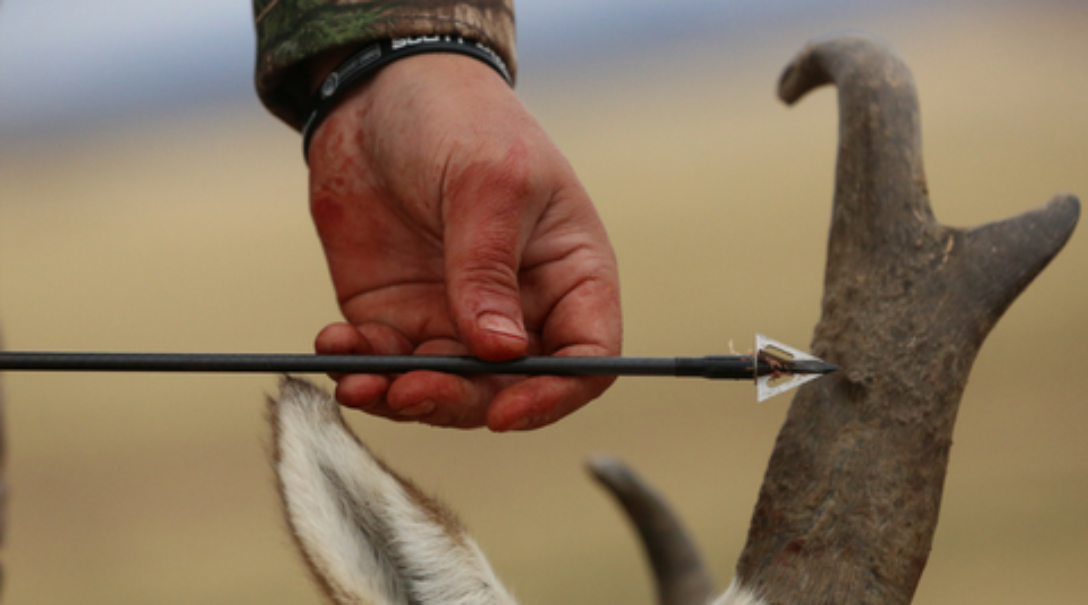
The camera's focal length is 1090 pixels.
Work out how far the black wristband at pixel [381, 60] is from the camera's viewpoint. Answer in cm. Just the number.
46.0

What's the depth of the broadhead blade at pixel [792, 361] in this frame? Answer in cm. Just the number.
34.1

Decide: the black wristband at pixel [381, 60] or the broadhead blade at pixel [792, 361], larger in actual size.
black wristband

